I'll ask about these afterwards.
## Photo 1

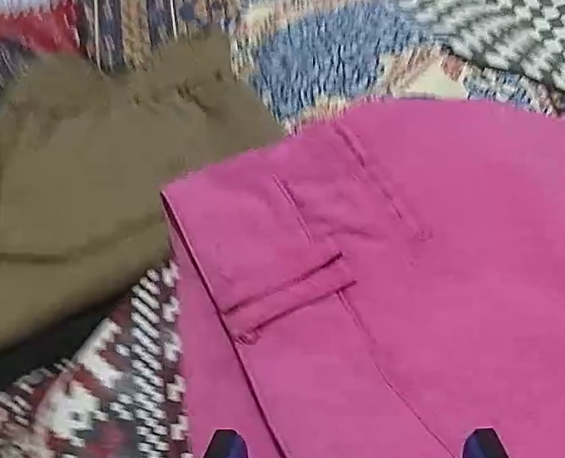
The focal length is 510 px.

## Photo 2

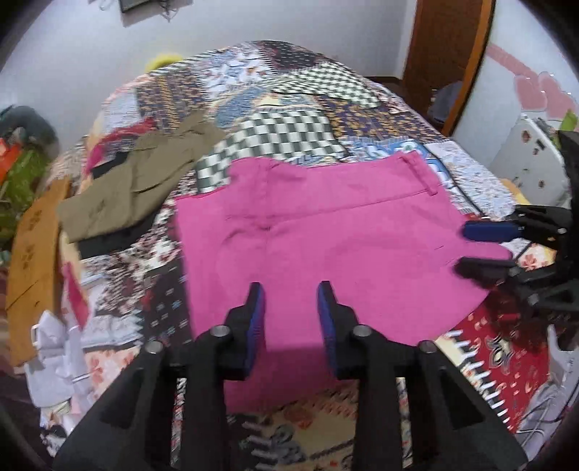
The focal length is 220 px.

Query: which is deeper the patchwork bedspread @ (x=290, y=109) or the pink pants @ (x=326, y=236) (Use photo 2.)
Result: The patchwork bedspread sits farther back.
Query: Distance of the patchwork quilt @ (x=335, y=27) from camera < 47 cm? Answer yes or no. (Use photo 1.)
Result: Yes
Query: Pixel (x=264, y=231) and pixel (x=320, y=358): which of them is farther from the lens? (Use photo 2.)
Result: I'd go with pixel (x=264, y=231).
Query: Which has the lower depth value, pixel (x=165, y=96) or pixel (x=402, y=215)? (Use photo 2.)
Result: Pixel (x=402, y=215), it seems.
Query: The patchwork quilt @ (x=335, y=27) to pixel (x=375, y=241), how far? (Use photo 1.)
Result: About 20.6 cm apart.
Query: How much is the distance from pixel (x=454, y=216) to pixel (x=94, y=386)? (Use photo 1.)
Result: Around 15.5 cm, point to point.
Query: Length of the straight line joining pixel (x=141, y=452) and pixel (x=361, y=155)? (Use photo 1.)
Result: I'd say 14.1 cm.
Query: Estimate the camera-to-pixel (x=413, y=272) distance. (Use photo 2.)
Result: About 13.0 cm from the camera.
